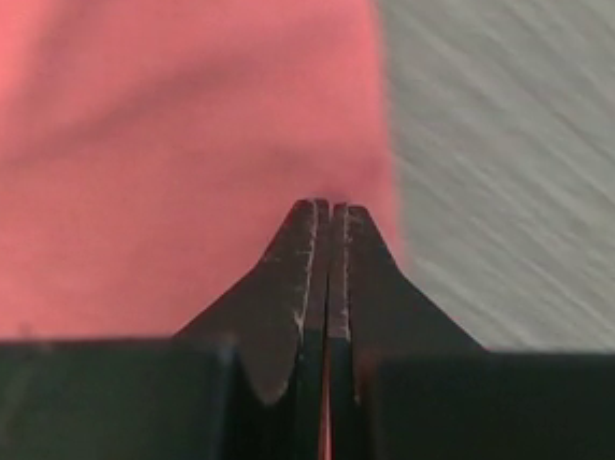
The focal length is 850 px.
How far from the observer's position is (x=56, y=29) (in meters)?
0.13

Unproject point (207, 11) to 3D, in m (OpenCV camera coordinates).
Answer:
(-0.017, -0.038, 0.143)

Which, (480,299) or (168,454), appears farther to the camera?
(480,299)

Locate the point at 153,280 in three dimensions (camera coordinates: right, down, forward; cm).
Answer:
(-2.7, 0.9, 15.5)

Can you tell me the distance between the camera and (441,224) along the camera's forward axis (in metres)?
0.17

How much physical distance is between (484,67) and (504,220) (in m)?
0.03

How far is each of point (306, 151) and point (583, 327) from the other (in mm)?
77

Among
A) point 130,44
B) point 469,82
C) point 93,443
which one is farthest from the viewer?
point 469,82

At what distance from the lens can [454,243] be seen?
6.85 inches

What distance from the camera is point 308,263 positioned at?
0.11m

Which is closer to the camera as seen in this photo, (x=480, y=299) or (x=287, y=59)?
(x=287, y=59)

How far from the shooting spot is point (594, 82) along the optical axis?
0.587 feet

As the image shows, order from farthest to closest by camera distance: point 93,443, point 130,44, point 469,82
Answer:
point 469,82, point 130,44, point 93,443

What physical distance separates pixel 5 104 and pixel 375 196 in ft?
0.23

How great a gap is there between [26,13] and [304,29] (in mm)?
47

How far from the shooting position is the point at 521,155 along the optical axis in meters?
0.18

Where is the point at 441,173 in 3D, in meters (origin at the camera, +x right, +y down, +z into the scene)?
(0.027, -0.012, 0.170)

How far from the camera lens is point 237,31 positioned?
0.15 metres

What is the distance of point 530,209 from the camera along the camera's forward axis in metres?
0.18

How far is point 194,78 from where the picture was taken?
0.15 metres

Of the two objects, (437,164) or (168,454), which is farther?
(437,164)

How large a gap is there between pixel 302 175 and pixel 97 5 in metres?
0.05
